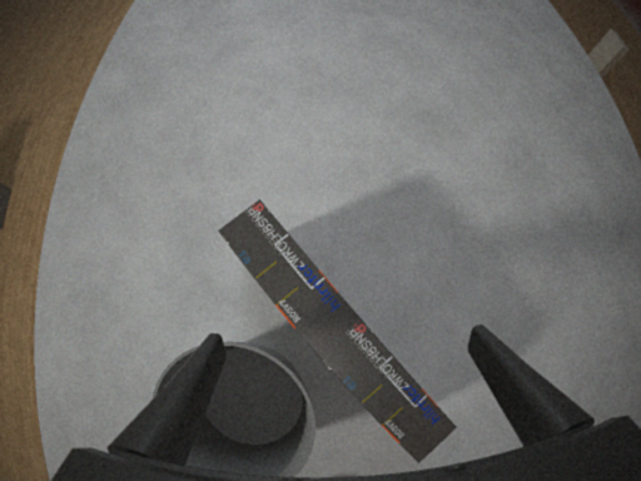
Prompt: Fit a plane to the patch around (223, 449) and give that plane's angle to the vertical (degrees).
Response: 4 deg.

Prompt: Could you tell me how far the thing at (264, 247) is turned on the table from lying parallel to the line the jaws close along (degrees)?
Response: 51 deg.

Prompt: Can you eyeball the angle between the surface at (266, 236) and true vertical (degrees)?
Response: 90 deg.

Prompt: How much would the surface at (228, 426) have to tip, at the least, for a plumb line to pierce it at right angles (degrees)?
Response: 0 deg.

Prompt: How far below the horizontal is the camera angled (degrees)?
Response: 74 deg.

